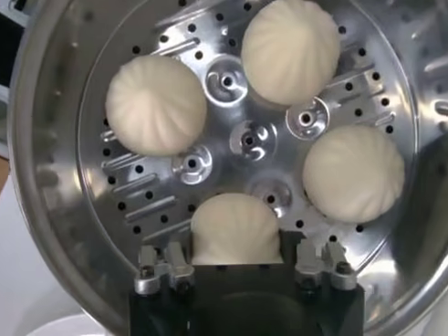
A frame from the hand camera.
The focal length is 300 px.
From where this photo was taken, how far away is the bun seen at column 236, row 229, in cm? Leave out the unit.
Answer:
22.3
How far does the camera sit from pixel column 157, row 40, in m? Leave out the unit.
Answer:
0.253
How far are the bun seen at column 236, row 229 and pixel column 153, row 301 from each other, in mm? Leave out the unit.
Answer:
94
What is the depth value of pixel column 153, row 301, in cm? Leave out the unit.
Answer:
14.1
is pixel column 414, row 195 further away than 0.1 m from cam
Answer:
Yes
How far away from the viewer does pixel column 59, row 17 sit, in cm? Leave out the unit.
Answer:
18.6
